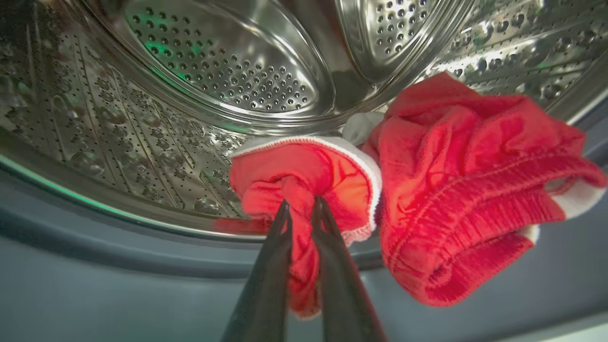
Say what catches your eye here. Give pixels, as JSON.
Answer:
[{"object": "drum", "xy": [223, 71]}]

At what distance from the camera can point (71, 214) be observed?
0.118 meters

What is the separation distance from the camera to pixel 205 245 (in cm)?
16.0

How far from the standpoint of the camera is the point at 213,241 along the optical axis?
0.539 ft
